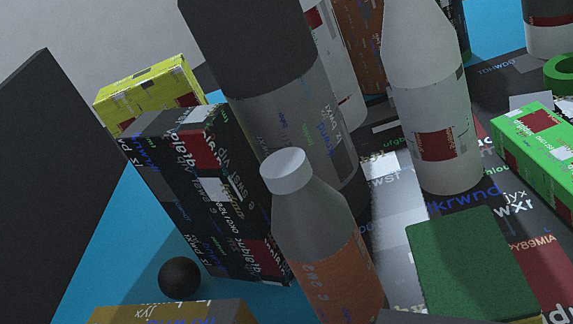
The box located at (209, 188) — depth? A rough figure will do. Reply in plain English.
I'd estimate 37 centimeters.

How far from the camera would you say the ball located at (179, 278) is? A rough figure will do. Reply in plain English.
Approximately 44 centimeters.

Quick check: how far is the box located at (209, 188) from the sponge located at (471, 269)? A rough figure will do. Reply in plain English.
roughly 20 centimeters

The spot at (47, 179) or the sponge located at (471, 269), which one's closer? Reply in plain English.
Going with the sponge located at (471, 269).

What's the depth to the spot at (168, 172)? A rough figure will do. Reply in plain English.
Roughly 38 centimeters from the viewpoint.

What's the depth of the spot at (159, 135) in this frame? A rough figure will do. Reply in plain English.
36 centimeters, roughly.

